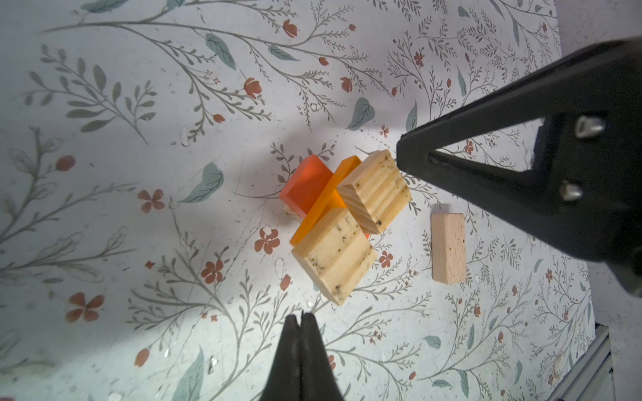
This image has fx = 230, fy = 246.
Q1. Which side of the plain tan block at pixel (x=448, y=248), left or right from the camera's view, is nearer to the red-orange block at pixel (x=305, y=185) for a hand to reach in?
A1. Left

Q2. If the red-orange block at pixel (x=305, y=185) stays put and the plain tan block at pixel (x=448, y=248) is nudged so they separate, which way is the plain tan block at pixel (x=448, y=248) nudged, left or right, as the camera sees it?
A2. Right

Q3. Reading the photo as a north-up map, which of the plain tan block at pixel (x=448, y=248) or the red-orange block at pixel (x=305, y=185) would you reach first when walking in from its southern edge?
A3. The plain tan block

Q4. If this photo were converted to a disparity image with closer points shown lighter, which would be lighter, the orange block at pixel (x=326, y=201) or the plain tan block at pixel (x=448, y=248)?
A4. The orange block

